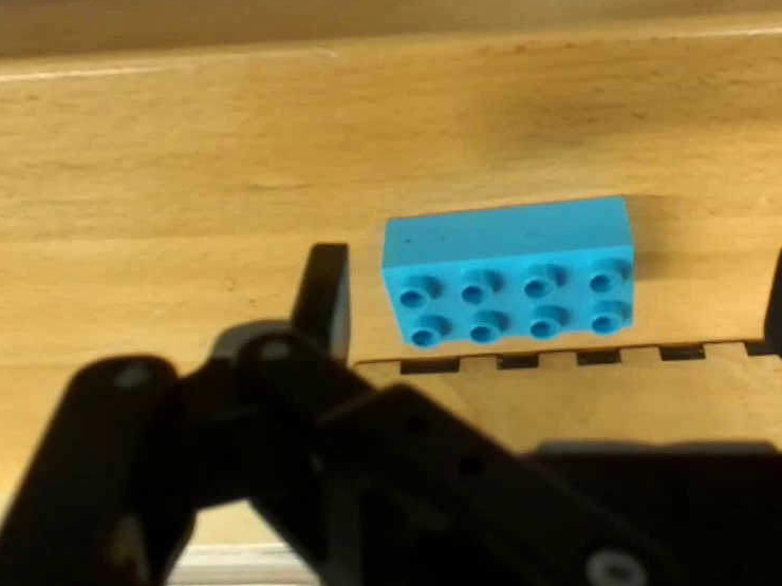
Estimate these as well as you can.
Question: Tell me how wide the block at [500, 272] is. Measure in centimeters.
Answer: 3.5cm

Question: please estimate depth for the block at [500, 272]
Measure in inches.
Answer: 7.8in

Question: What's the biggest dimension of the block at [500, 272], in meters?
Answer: 0.063m

